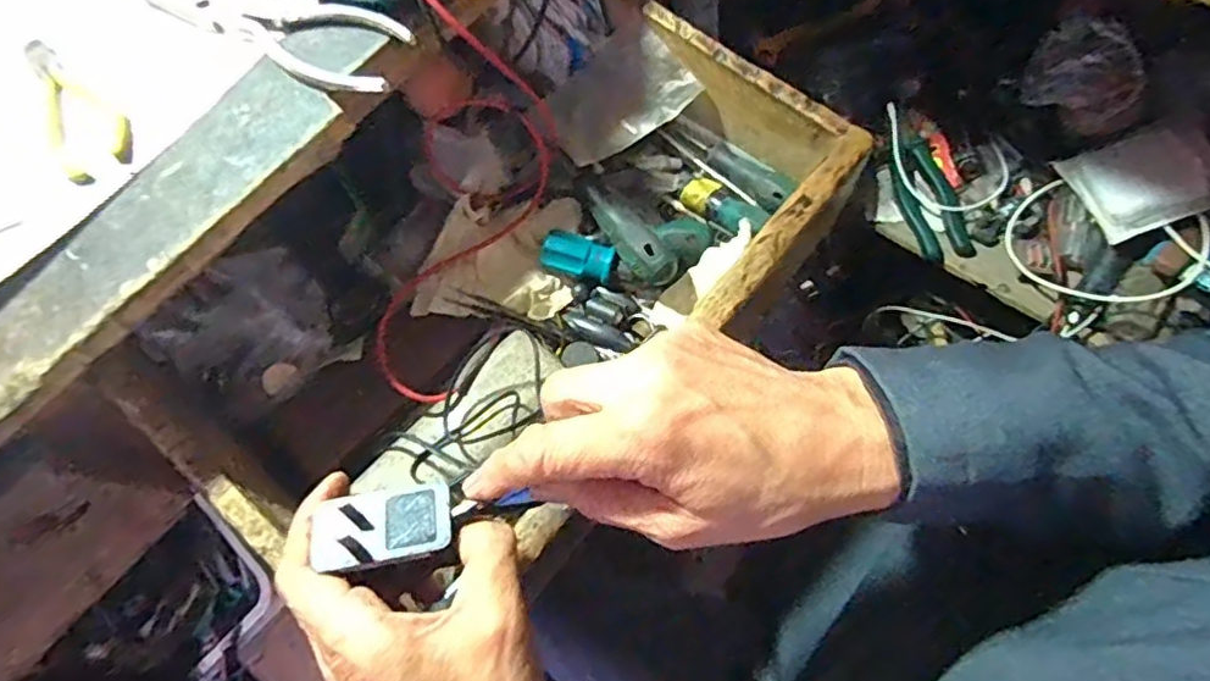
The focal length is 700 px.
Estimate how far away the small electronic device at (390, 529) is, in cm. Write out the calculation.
Edges: (309, 541), (453, 518)
True span parallel to the image plane ≈ 6.0 cm
Span in pixels = sqrt((453 - 309)^2 + (541 - 518)^2) = 146 px
Distance from the camera = focal length * true span / span in pixels = 700 * 6.0 / 146 = 28.8 cm
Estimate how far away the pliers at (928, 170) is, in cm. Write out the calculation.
Edges: (890, 106), (968, 257)
True span parallel to the image plane ≈ 17.5 cm
Span in pixels = sqrt((968 - 890)^2 + (257 - 106)^2) = 170 px
Distance from the camera = focal length * true span / span in pixels = 700 * 17.5 / 170 = 72.1 cm
